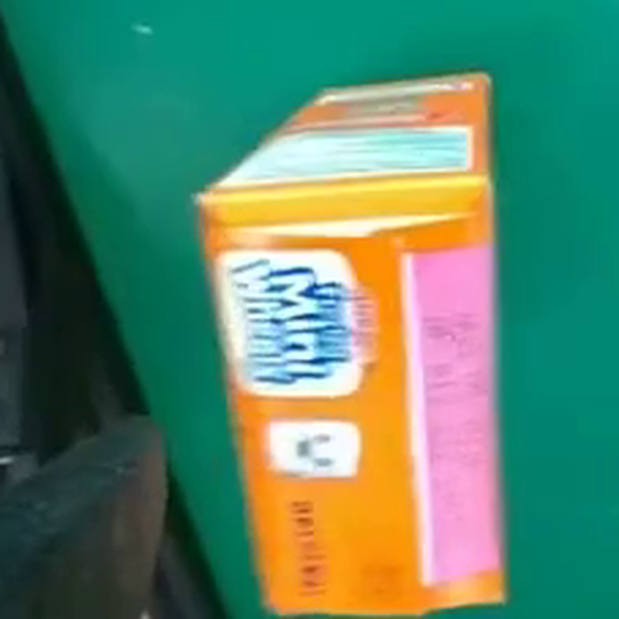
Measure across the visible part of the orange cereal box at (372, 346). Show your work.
Actual size ≈ 3.8 cm
Edges: (223, 351), (493, 343)
Size in pixels = √((493 − 223)² + (351 − 343)²) = 270 px
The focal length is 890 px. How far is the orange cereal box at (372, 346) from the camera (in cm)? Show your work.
Depth = focal length × actual size ÷ size in pixels = 890 × 3.8 ÷ 270 = 12.5 cm
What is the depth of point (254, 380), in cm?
12.8
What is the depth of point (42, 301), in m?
0.22
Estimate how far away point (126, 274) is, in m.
0.26
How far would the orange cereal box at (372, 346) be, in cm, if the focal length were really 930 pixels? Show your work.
Depth = focal length × actual size ÷ size in pixels = 930 × 3.8 ÷ 270 = 13.1 cm
